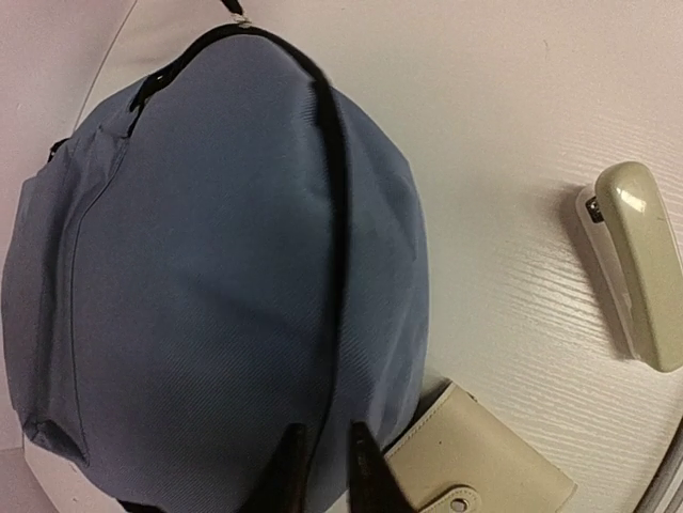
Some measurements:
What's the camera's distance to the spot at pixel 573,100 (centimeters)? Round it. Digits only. 18
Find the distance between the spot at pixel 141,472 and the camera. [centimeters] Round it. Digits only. 13
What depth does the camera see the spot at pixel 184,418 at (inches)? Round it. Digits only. 5
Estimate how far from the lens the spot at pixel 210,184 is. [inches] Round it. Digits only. 5
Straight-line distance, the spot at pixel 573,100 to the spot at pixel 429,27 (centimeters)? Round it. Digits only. 11
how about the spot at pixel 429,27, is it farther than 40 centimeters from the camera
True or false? false
